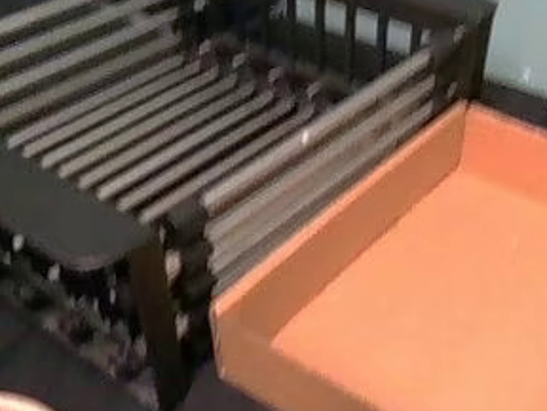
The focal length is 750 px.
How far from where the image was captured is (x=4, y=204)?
0.265m

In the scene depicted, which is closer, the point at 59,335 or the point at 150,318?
the point at 150,318

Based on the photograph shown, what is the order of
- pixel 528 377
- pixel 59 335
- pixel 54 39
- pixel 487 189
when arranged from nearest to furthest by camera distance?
pixel 528 377
pixel 59 335
pixel 487 189
pixel 54 39

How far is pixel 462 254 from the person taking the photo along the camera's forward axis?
365 mm

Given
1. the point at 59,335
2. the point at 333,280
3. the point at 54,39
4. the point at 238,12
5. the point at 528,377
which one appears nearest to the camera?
the point at 528,377

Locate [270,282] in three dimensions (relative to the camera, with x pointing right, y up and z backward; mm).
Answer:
(-1, -32, -307)

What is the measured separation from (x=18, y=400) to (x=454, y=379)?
0.174 m

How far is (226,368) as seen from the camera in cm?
30.3

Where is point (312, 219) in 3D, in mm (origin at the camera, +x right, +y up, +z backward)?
(18, -7, -334)

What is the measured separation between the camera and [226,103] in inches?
18.55

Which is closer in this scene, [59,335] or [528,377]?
[528,377]

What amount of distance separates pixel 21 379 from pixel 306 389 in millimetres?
125

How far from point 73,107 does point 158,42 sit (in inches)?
2.92

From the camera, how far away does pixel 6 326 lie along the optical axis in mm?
343

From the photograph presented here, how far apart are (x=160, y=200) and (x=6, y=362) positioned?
0.385 feet

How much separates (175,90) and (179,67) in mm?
35

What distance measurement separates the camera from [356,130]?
1.126 feet

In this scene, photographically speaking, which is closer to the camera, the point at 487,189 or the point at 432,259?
the point at 432,259

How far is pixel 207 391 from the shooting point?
30.5 centimetres

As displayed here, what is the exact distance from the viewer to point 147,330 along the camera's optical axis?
265mm

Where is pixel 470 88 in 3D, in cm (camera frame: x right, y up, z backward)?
(10.6, 6.3, -40.3)

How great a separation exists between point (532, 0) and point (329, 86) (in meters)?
0.141

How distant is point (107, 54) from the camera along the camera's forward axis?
48.2 centimetres
